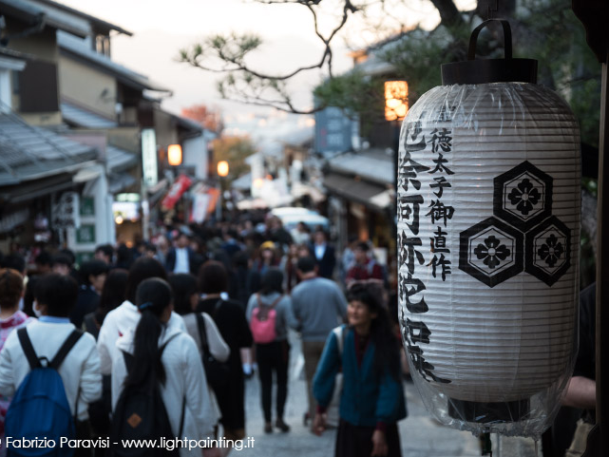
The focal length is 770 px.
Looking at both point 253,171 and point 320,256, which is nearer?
point 320,256

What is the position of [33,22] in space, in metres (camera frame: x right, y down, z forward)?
(-6.68, -5.09, 19.21)

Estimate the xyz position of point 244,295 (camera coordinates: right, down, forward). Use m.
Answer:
(-1.08, 1.22, 13.99)

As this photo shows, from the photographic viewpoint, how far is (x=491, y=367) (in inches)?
114

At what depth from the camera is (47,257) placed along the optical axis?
9208 mm

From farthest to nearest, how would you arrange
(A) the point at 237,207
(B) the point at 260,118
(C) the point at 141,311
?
(A) the point at 237,207 > (B) the point at 260,118 > (C) the point at 141,311

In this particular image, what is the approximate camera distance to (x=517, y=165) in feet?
9.44

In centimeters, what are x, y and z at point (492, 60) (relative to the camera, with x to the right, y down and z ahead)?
(73, -66, 301)

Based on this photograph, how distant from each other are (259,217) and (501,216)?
30373 mm

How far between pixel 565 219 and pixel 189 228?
22.1m

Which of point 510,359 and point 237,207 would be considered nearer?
point 510,359

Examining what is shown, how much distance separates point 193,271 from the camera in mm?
14210

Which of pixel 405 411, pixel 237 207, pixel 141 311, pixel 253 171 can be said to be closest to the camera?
pixel 141 311

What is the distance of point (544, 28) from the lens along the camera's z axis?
6822 mm

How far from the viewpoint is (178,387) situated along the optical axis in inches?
200

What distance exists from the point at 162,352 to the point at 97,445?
36.8 inches

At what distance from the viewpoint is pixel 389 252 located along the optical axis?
76.9 ft

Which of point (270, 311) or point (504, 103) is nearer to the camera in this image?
point (504, 103)

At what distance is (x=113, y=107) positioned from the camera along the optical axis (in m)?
28.9

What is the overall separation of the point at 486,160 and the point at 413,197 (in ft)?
1.07

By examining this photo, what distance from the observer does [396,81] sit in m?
6.45

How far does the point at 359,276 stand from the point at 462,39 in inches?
316

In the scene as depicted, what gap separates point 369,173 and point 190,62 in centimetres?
1726
